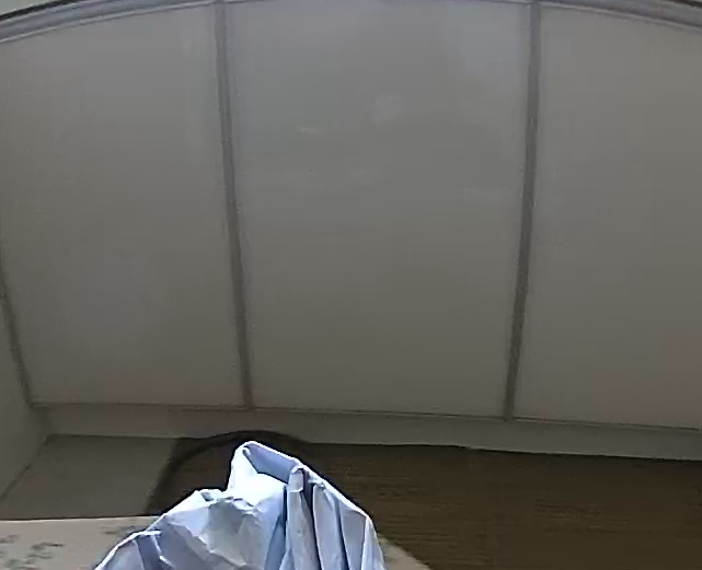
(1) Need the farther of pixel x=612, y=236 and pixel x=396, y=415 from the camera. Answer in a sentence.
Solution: Checking pixel x=612, y=236 against pixel x=396, y=415, the farther from the camera turns out to be pixel x=396, y=415.
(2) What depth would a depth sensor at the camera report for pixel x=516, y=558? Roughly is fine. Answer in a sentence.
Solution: Pixel x=516, y=558 has a depth from the camera of 33 in.
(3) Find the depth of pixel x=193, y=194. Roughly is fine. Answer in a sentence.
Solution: Measured from the camera, pixel x=193, y=194 is 37 in away.
